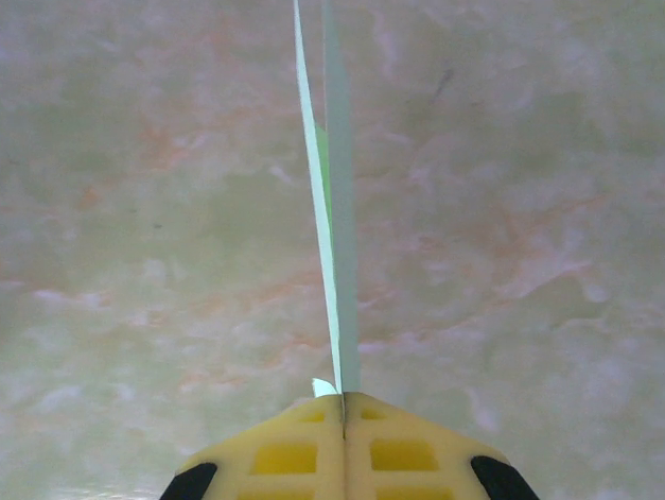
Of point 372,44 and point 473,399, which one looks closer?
point 473,399

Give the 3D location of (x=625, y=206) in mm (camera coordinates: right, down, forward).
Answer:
(171, -25, 238)

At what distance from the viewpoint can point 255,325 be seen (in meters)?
0.226

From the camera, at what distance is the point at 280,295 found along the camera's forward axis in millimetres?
229

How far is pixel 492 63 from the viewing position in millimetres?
246

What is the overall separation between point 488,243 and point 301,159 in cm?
11.7

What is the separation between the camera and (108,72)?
240mm

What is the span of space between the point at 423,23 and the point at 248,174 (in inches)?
5.48

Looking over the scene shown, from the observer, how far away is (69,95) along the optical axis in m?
0.238

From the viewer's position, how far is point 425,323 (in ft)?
0.750

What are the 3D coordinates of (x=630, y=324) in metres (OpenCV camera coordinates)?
(0.169, 0.042, 0.231)

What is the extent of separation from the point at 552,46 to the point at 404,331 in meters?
0.194

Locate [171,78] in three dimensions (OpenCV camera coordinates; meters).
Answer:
(-0.094, -0.100, 0.241)

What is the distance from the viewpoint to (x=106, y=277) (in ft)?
0.746

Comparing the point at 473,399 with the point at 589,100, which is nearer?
the point at 473,399

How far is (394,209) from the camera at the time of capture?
0.771 feet

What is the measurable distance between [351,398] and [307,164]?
17.2 centimetres

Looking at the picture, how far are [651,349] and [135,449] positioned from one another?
29.0 cm

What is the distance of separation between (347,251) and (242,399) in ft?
0.324

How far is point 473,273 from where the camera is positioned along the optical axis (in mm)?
232
